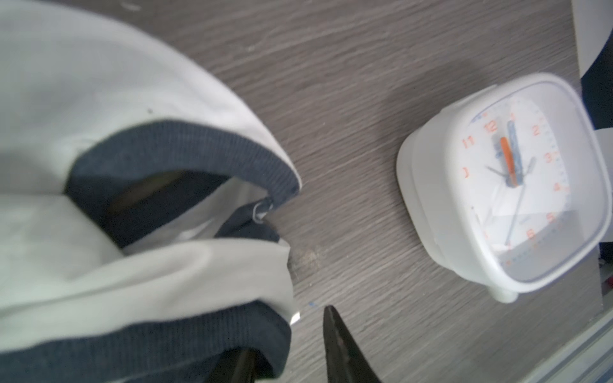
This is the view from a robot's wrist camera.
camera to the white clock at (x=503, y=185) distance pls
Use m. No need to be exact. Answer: It's about 0.11 m away.
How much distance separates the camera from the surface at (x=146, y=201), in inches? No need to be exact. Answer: The depth is 4 in.
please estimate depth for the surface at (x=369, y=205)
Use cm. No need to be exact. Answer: About 13 cm.
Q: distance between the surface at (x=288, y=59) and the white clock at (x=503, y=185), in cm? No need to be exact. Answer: My estimate is 12 cm.
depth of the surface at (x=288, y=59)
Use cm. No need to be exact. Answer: It's roughly 11 cm from the lens.
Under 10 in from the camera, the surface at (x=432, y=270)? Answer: yep
